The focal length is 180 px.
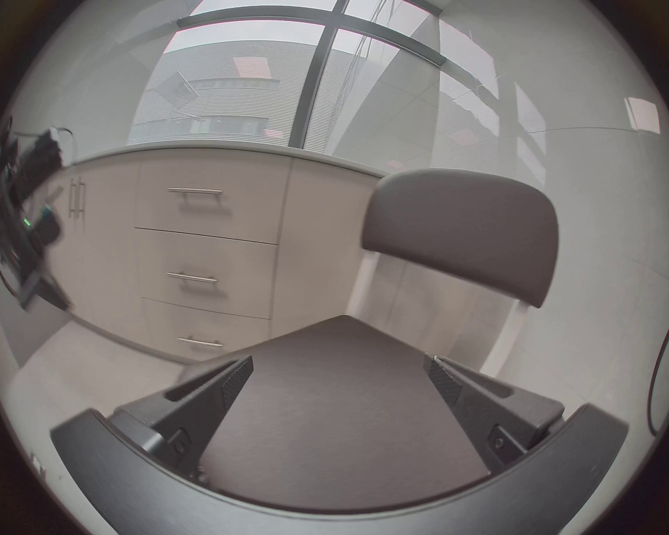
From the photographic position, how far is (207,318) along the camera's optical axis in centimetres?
46.6

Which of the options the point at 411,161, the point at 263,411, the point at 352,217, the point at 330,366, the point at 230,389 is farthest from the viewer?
the point at 411,161

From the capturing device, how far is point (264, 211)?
413 mm

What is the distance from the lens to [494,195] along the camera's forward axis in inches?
9.19

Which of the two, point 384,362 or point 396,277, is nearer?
point 384,362

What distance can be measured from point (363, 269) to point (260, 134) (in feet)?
2.757

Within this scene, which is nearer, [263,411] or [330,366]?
[263,411]

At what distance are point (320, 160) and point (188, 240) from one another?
1.306ft

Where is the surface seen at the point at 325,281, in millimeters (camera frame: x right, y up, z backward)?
(-25, -40, -500)

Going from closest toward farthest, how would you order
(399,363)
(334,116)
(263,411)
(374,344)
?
(263,411) → (399,363) → (374,344) → (334,116)

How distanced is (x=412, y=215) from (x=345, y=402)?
0.336m

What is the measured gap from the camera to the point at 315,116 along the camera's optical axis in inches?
28.56

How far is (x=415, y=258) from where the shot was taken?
346mm

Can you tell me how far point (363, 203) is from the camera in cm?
45.2

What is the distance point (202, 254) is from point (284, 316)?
289mm

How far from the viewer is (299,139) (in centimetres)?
74.1

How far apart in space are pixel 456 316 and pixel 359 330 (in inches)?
21.73

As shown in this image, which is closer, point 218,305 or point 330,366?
point 330,366

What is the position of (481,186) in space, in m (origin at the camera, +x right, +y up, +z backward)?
(0.260, 0.144, -0.248)

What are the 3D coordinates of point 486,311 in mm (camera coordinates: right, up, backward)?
(614, -178, -582)

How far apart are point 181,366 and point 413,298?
0.955m

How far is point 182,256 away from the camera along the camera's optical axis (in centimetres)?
40.0

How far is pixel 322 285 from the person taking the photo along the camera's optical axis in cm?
50.1
